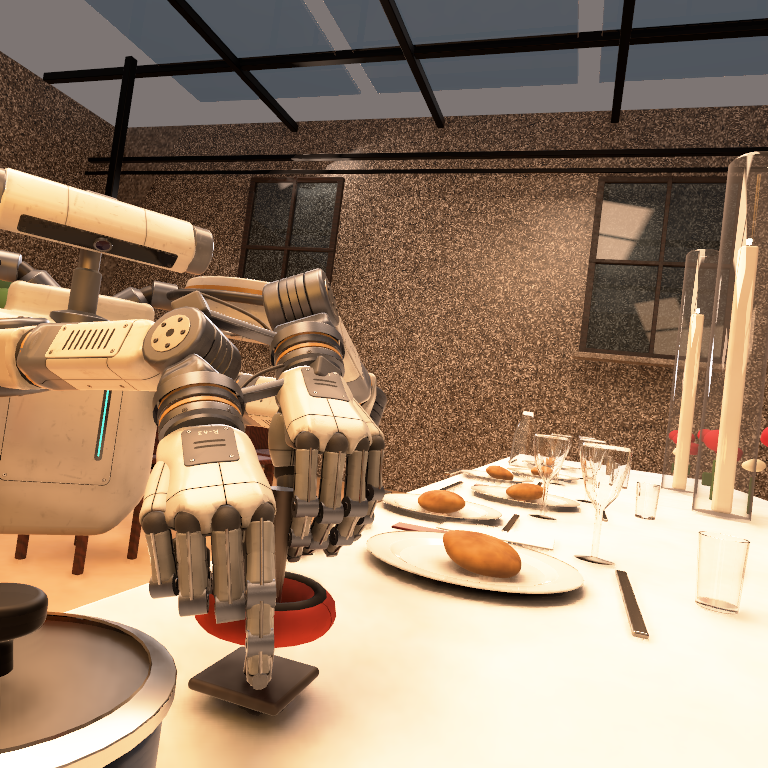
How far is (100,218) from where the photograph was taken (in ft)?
2.610

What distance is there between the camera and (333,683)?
46.6 centimetres

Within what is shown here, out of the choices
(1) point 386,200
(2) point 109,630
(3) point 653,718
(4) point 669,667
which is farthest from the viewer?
(1) point 386,200

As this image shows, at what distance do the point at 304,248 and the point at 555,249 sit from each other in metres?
2.991

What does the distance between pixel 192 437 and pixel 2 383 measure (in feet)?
0.930

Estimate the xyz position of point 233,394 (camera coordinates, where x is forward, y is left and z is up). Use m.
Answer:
(0.440, 0.112, -0.008)

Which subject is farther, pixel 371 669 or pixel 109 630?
pixel 371 669

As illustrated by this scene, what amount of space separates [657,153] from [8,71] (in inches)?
298.41

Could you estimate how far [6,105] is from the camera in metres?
7.213

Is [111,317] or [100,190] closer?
[111,317]

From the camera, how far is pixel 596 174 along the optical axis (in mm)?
6648

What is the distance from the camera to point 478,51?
224.56 inches

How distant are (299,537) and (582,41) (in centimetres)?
618.9

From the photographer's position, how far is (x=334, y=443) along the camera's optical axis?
423 millimetres

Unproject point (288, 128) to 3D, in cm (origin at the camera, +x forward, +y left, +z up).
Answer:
(780.1, 125.7, 336.4)

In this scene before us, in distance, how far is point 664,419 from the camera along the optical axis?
20.460ft

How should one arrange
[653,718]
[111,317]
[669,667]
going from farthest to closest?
[111,317], [669,667], [653,718]

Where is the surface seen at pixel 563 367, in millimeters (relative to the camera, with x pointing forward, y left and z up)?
(6593, -1997, 184)

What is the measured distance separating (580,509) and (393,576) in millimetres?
1105

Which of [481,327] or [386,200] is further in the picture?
[386,200]

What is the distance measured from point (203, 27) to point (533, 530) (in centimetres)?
637.0

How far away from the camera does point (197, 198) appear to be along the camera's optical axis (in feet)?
27.213

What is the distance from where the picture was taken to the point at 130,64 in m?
6.602
